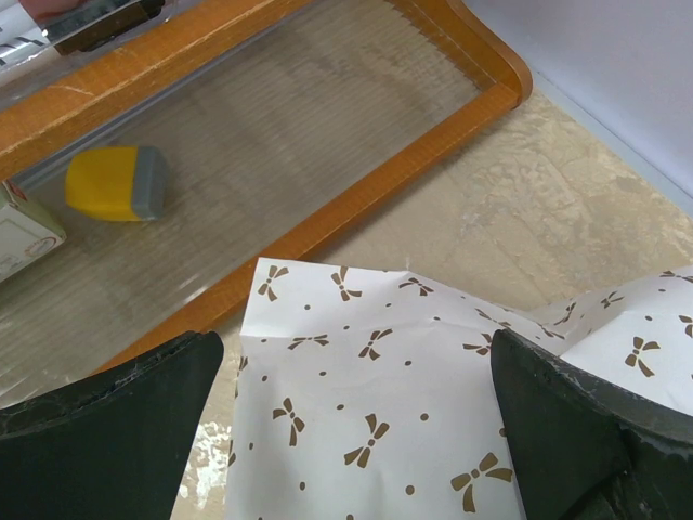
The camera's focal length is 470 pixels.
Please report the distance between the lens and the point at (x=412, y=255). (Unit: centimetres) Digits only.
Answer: 31.1
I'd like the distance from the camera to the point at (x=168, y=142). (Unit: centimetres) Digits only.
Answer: 33.8
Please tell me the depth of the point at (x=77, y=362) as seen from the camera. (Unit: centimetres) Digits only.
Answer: 29.3
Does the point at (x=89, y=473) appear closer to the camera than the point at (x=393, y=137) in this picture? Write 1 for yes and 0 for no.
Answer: 1
